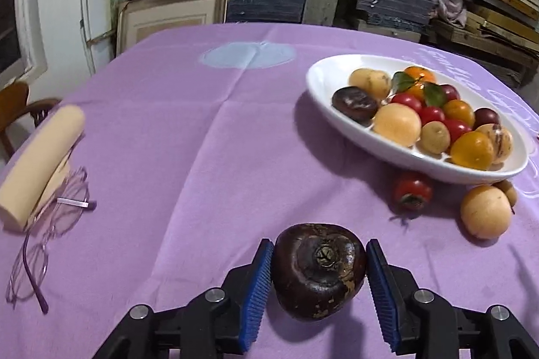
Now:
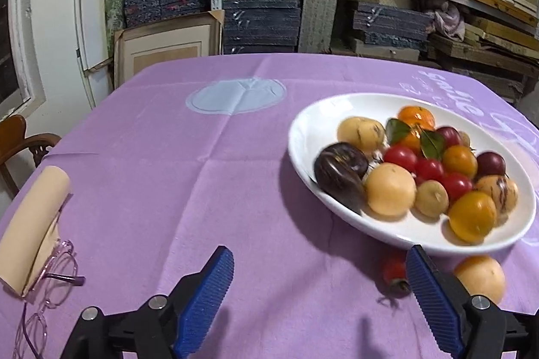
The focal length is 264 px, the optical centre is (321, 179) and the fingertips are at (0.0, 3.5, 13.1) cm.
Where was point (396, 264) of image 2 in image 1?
[407, 182]
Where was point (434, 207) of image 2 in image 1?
[437, 143]
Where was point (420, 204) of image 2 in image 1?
[424, 140]
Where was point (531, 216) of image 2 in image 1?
[524, 162]
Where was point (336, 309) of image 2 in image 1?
[350, 220]
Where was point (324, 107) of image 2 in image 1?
[337, 60]
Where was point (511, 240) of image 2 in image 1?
[507, 173]
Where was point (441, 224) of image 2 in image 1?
[443, 160]
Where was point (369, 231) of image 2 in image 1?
[383, 150]
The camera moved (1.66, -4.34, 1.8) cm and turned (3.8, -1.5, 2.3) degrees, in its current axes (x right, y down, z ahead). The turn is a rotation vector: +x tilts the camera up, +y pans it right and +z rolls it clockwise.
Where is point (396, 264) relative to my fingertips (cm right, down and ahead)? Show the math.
Match in image 1: (407, 182)
Lens distortion: too large to triangulate
Depth ≈ 15.8 cm
Right of the camera ≈ 4.8 cm
Down from the camera ≈ 5.4 cm
From the fingertips = (right, down, depth) − fingertips = (4.8, 5.4, 15.8) − (0.0, 3.5, 13.1) = (4.8, 1.9, 2.7) cm
Would closing now pinch that exact spot? no
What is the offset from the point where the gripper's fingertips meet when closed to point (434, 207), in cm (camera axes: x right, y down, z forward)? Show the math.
Match in image 1: (437, 143)
Lens distortion: too large to triangulate
Depth ≈ 19.0 cm
Right of the camera ≈ 8.7 cm
Down from the camera ≈ 2.1 cm
From the fingertips = (right, down, depth) − fingertips = (8.7, 2.1, 19.0) − (0.0, 3.5, 13.1) = (8.7, -1.4, 5.9) cm
Would closing now pinch that exact spot? no
